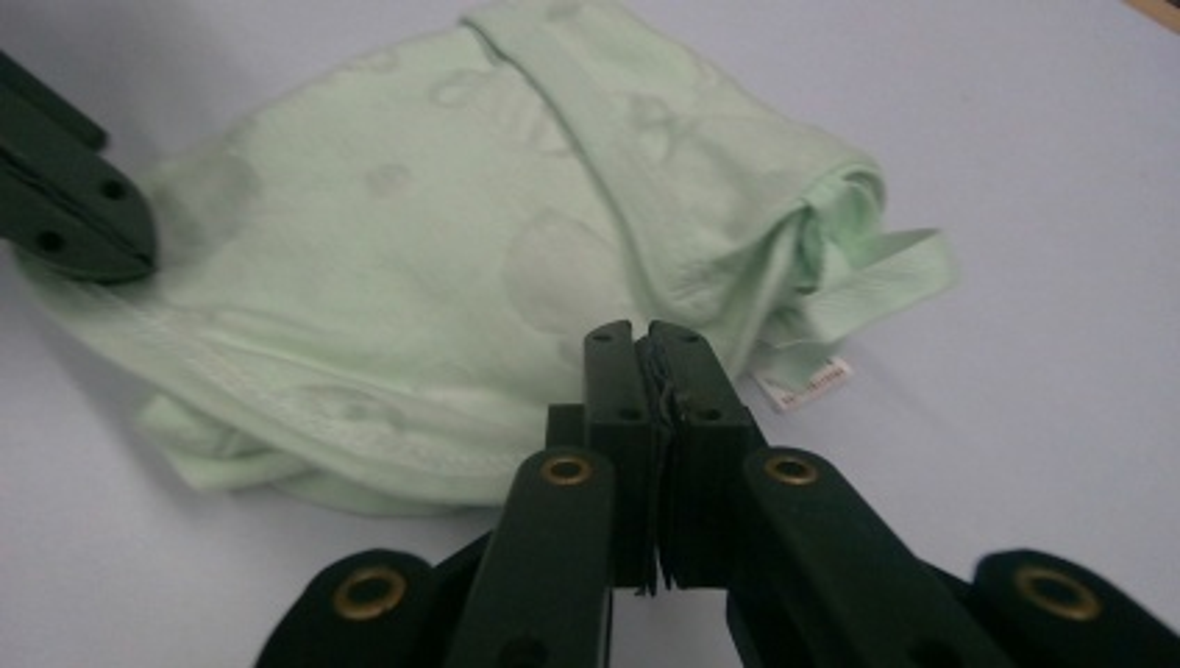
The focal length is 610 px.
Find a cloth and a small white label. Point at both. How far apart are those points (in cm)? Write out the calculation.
Cloth: at (460, 251), depth ≈ 9.5 cm
Small white label: at (805, 379), depth ≈ 12.5 cm
Offset in the image plane ≈ 6.9 cm
Depth offset = 12.5 - 9.5 = 3.0 cm
Straight-line distance = √(offset in the image plane² + depth offset²) = √(6.9² + 3.0²) = 7.5 cm
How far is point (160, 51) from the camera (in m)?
0.144
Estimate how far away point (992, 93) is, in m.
0.200
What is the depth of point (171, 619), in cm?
8.7
